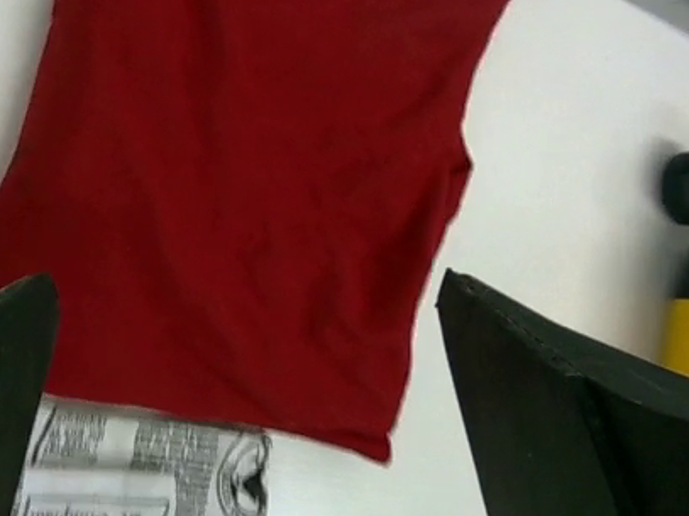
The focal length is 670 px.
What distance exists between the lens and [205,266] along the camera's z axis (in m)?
0.286

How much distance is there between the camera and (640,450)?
0.243 ft

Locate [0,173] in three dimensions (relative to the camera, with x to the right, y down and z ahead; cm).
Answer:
(-14.2, -3.5, 25.8)

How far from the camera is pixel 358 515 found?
36.3 centimetres

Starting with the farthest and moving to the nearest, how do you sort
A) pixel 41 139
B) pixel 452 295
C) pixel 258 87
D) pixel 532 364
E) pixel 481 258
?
1. pixel 481 258
2. pixel 258 87
3. pixel 41 139
4. pixel 452 295
5. pixel 532 364

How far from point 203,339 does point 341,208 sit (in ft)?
0.313

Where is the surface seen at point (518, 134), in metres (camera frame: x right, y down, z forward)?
(0.107, -0.077, 0.418)

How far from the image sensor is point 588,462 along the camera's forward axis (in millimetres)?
86

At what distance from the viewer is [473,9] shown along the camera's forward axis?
1.177ft

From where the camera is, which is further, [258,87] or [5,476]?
[258,87]

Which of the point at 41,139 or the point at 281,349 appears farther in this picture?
the point at 281,349

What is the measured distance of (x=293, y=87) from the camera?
309 millimetres

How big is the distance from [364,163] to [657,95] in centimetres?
27.5

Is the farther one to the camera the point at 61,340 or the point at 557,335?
the point at 61,340

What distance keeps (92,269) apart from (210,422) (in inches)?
3.74

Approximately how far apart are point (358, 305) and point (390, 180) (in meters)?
0.067

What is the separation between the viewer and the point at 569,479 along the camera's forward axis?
0.300 feet

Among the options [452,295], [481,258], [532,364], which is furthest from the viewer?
[481,258]

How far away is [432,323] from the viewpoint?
388 mm

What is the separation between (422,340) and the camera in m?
0.384

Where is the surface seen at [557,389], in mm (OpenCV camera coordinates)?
(28, 18, 94)

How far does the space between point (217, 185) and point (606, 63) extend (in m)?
0.307

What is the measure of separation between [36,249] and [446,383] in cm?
24.1
